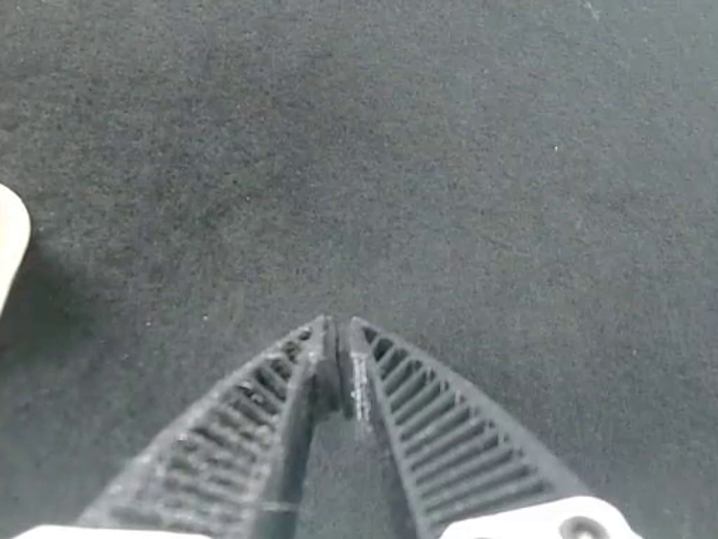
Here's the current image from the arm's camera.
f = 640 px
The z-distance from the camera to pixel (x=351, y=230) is 19.2 cm.
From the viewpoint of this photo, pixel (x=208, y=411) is 10.7 cm away.
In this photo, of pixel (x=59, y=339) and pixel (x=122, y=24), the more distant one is pixel (x=122, y=24).
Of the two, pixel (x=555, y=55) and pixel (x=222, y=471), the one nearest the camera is pixel (x=222, y=471).
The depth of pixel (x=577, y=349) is 19.0 cm.
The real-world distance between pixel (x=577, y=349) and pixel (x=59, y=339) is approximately 14.2 cm.
